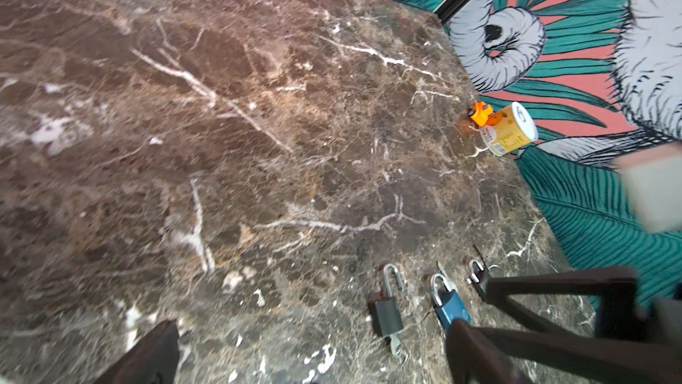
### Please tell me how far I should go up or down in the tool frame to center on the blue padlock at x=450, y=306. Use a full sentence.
The gripper's vertical error to the blue padlock at x=450, y=306, expressed in its own frame, is 7.0 inches down.

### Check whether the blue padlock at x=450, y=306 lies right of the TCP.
Yes

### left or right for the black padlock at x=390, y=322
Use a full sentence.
Measured against the claw, the black padlock at x=390, y=322 lies right.

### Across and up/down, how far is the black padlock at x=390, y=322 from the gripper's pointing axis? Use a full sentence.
The sideways and vertical offset from the gripper's axis to the black padlock at x=390, y=322 is 3.1 inches to the right and 6.0 inches down.

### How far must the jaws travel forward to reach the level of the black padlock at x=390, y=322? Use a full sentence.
The black padlock at x=390, y=322 lies ahead of the gripper tips, along the gripper axis, by 4.7 inches.

